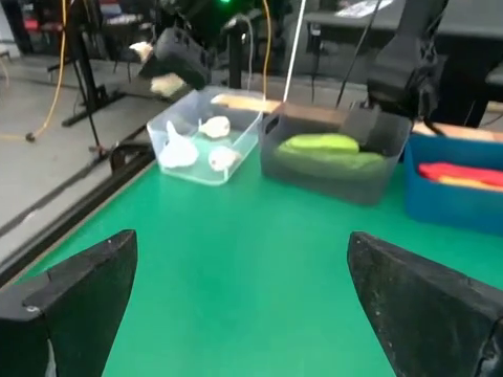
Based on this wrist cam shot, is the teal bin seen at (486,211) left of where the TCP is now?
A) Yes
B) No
B

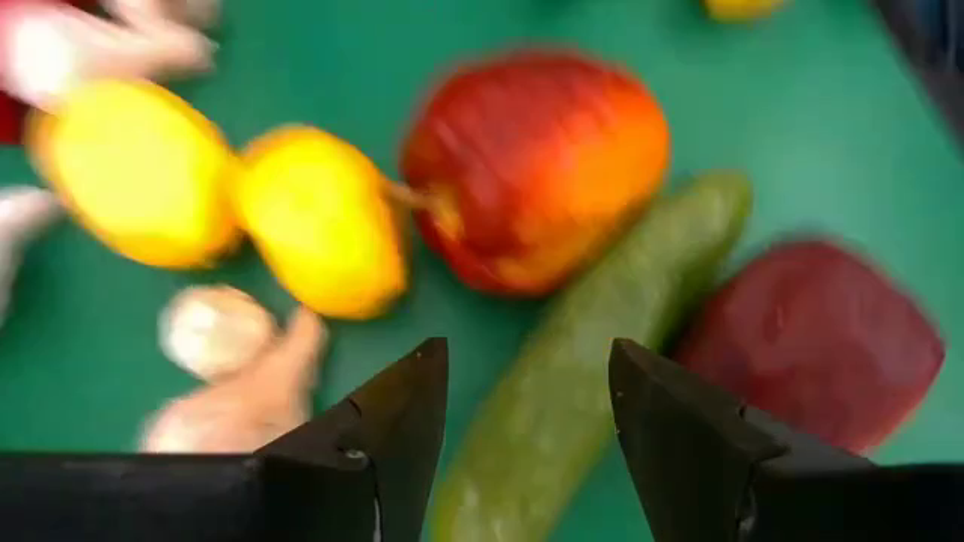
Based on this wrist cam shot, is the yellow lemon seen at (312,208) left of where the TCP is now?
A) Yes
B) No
A

